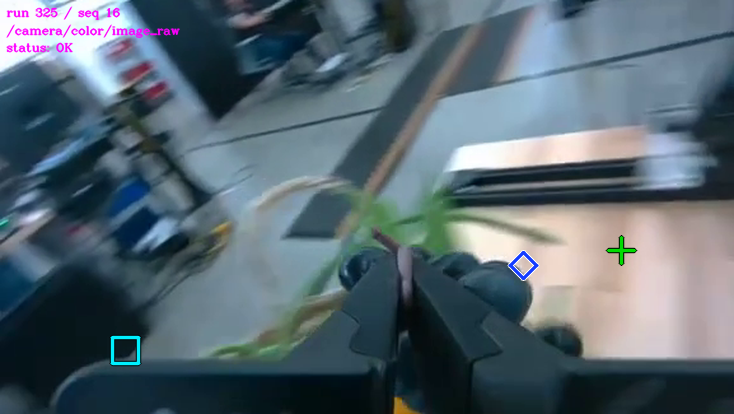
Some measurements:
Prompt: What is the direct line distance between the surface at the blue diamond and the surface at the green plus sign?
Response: 12.4 centimeters

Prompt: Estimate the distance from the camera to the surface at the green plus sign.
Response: 53.5 centimeters

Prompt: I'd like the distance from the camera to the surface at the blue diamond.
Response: 58.8 centimeters

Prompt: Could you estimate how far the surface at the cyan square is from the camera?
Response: 213.1 centimeters

